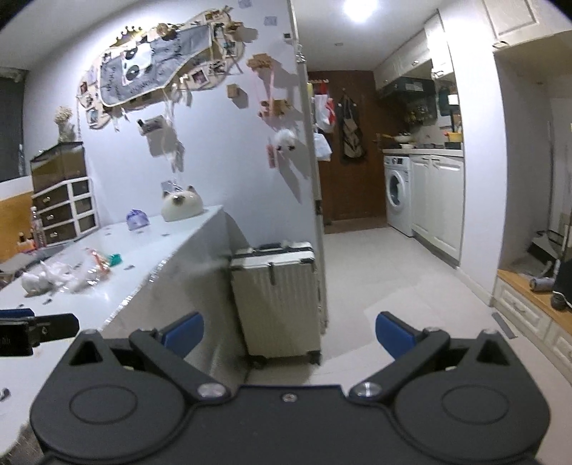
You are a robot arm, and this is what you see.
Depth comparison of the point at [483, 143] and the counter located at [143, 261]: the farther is the point at [483, 143].
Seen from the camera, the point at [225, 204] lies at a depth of 116 centimeters.
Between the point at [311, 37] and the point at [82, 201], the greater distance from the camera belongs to the point at [311, 37].
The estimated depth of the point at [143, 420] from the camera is 4 centimeters.
